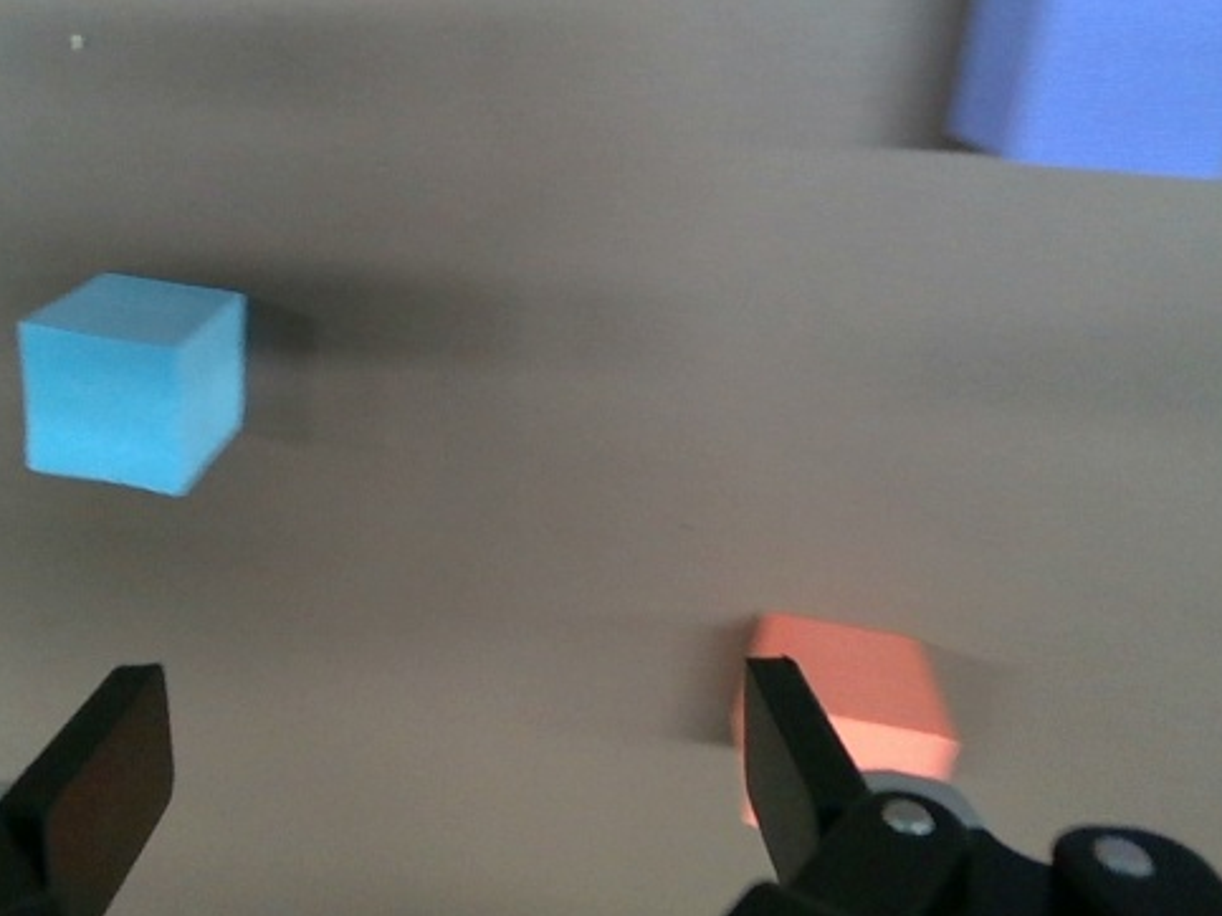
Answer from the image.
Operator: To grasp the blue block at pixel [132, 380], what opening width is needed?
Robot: 8 centimeters
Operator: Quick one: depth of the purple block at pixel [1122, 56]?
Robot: 27 centimeters
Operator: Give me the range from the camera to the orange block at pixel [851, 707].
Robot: 37 centimeters
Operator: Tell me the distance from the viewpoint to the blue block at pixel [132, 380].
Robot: 34 centimeters
